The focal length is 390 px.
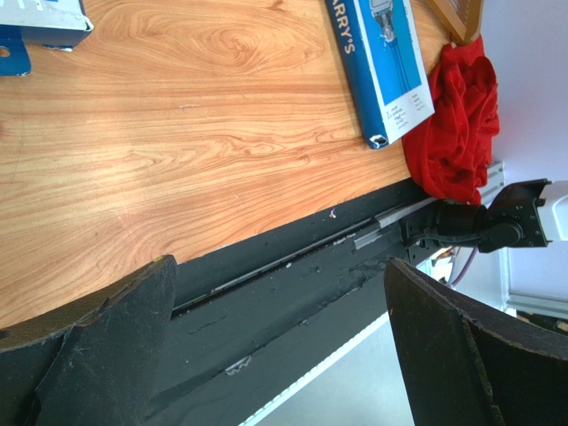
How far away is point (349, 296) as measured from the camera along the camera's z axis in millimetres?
438

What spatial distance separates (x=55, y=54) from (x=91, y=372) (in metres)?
0.230

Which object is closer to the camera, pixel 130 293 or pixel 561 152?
pixel 130 293

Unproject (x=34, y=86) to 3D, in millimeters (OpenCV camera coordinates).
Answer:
(-151, -76, 230)

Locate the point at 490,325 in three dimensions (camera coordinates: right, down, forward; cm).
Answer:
(4.4, 2.4, 8.2)

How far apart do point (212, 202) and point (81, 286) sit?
11.5cm

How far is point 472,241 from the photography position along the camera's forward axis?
0.529m

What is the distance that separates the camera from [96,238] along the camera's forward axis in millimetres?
256

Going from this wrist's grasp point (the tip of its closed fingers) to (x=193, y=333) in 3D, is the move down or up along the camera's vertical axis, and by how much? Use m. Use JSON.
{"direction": "down", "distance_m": 0.076}

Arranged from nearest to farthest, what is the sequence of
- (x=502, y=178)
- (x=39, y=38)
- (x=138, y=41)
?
1. (x=39, y=38)
2. (x=138, y=41)
3. (x=502, y=178)

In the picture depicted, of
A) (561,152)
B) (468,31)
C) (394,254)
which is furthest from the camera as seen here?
(561,152)

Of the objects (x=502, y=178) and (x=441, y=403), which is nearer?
(x=441, y=403)

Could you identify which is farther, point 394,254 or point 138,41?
point 394,254

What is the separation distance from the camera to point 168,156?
0.291 meters

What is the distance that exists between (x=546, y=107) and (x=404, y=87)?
412 millimetres

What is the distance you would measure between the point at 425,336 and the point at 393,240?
0.412 meters

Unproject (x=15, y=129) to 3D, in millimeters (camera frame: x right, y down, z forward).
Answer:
(-158, -49, 224)

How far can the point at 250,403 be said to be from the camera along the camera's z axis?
13.44 inches

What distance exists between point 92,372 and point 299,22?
377 millimetres

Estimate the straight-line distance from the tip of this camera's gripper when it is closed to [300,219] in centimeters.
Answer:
25.0

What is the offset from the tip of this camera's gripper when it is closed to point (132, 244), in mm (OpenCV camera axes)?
(-107, 2, 124)

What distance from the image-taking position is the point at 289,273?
0.378 meters

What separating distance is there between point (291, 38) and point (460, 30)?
34.5 cm

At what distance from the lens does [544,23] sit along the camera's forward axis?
64.1 cm

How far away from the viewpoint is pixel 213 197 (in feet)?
1.044

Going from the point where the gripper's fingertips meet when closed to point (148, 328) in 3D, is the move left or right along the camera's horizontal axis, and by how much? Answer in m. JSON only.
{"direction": "left", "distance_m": 0.040}

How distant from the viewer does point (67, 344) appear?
7.2 centimetres
